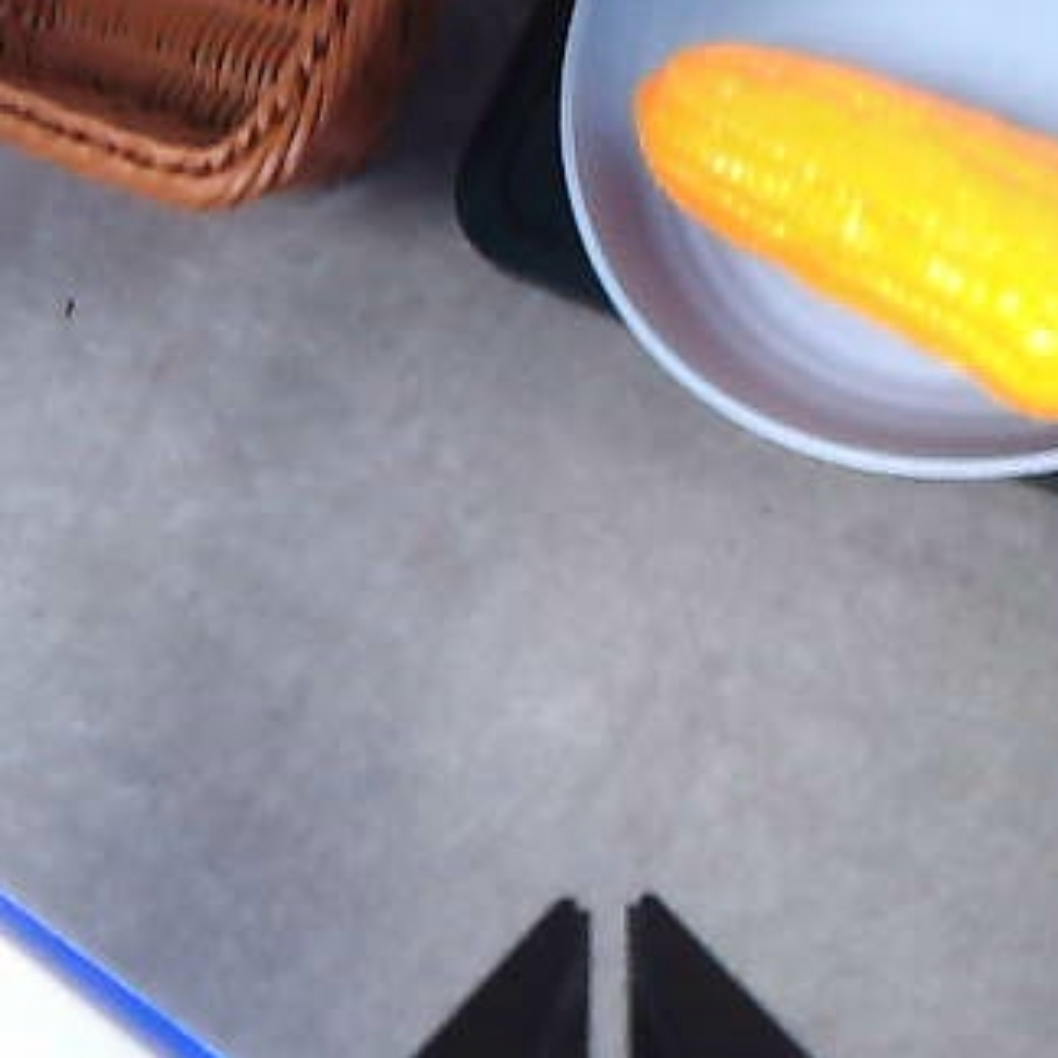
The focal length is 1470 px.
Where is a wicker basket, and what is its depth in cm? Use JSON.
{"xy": [177, 1], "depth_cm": 43.9}
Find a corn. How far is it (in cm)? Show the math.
Position in the image: (942, 217)
Edges: (866, 314), (979, 111)
Size in the image = sqrt((979 - 866)^2 + (314 - 111)^2) = 232 px
True size ≈ 4.5 cm
Depth = focal length * true size / size in the image = 1470 * 4.5 / 232 = 28.5 cm
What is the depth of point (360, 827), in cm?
36.1
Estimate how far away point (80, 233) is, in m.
0.447
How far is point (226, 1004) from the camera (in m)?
0.365
